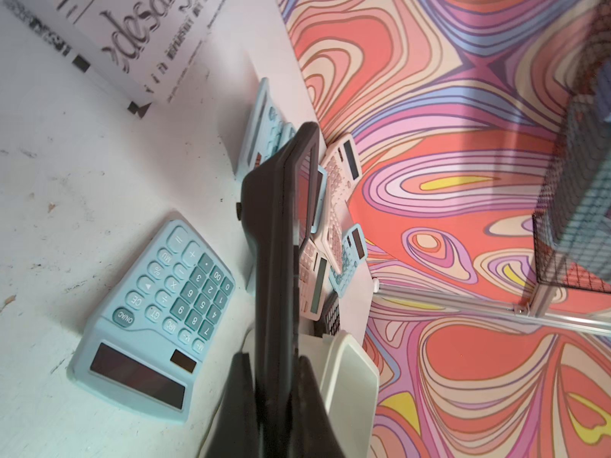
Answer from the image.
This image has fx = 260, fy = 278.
Tell me by how much the spot at (327, 290) is farther from the camera than the spot at (196, 215). (Unit: meters)
~0.306 m

What depth would a depth sensor at the camera report for the spot at (581, 260)? (Unit: meters)
~0.383 m

does the spot at (71, 400) sit closer to the lens than the spot at (176, 139) does
(Y/N)
Y

Estimate the camera's range to the spot at (542, 381). (Unit: meters)
~0.685 m

